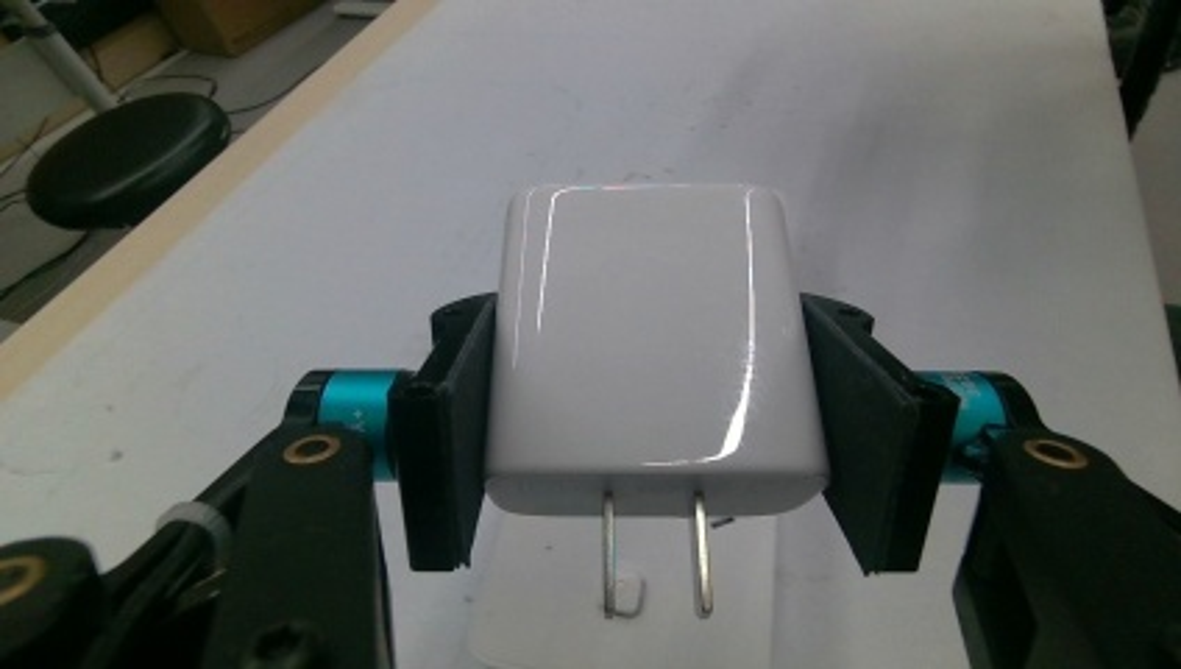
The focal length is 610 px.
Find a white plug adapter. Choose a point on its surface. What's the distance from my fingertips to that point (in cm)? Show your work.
Where the fingertips would meet: at (642, 374), depth ≈ 11.4 cm
White plug adapter: at (658, 413), depth ≈ 8.7 cm
Ahead = object depth - fingertip depth = 8.7 - 11.4 = -2.7 cm
Right of the fingertips ≈ 0.0 cm
Down from the fingertips ≈ 0.4 cm
Total distance = √(ahead² + right² + down²) = √((-2.7)² + 0.0² + 0.4²) = 2.7 cm
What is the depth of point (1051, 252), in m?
0.27
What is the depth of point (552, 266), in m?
0.10
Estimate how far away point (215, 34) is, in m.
2.04
